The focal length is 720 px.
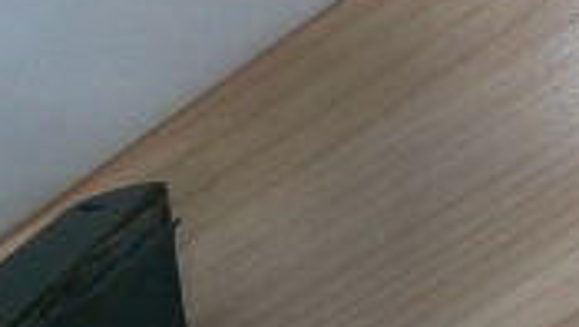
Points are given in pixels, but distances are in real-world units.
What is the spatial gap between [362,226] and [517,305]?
1.05 inches

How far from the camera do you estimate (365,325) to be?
10.4 centimetres

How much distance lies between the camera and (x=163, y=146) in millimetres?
123

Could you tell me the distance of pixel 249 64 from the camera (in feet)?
0.42

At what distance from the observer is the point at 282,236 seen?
0.370 feet

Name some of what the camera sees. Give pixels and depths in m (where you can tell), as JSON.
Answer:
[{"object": "white box", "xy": [21, 31]}, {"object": "worktop", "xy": [517, 146], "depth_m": 0.113}]

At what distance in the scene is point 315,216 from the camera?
113 mm

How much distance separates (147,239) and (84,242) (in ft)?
0.03

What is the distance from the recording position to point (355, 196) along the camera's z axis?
0.373 ft

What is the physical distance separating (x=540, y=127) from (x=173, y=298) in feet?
0.21

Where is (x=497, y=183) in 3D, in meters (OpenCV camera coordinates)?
(0.033, 0.003, 0.111)

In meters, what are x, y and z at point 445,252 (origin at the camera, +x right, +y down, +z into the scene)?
(0.024, 0.014, 0.107)

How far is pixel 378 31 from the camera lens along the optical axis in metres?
0.13

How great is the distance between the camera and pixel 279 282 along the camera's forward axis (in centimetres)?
10.9

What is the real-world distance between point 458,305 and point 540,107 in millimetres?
37
